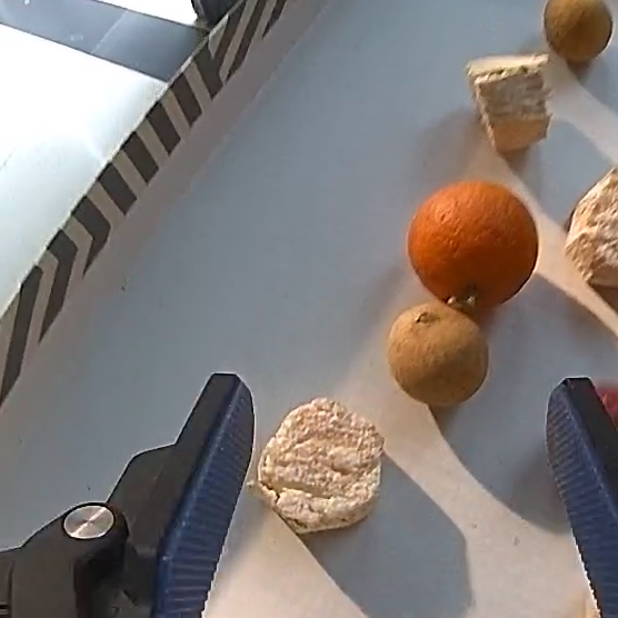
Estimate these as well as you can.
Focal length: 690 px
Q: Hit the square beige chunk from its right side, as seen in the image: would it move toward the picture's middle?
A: yes
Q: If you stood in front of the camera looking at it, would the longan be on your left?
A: yes
